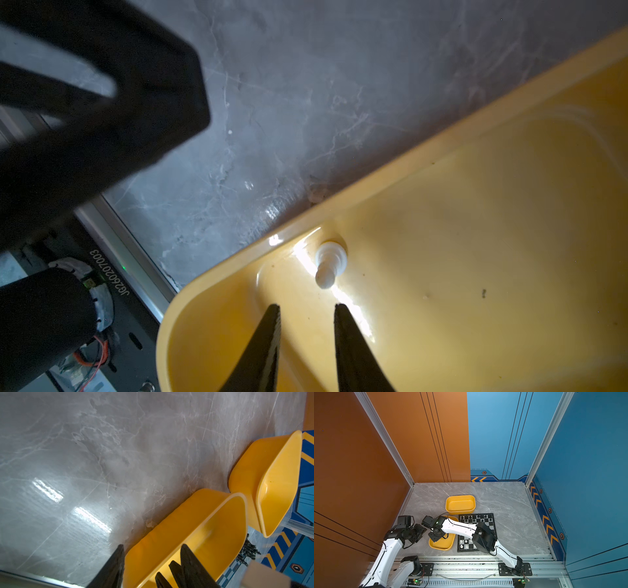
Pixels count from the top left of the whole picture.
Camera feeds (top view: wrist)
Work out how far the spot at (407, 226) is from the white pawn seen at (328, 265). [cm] around 5.0 cm
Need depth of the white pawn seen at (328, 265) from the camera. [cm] around 12.0 cm
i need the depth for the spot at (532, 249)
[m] around 0.116 m
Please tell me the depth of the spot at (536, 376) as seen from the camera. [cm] around 12.4 cm
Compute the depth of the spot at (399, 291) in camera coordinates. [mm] around 133 mm
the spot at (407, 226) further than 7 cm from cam yes
